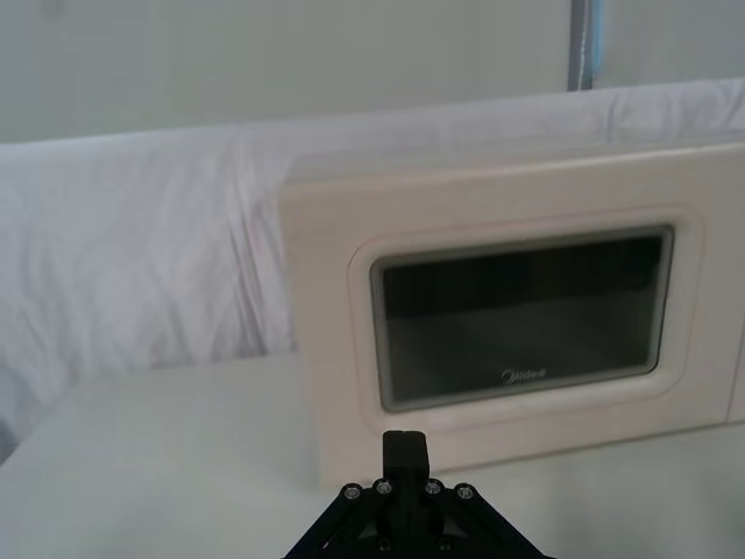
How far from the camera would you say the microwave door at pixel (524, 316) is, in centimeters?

34.6

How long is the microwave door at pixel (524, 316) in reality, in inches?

8.9

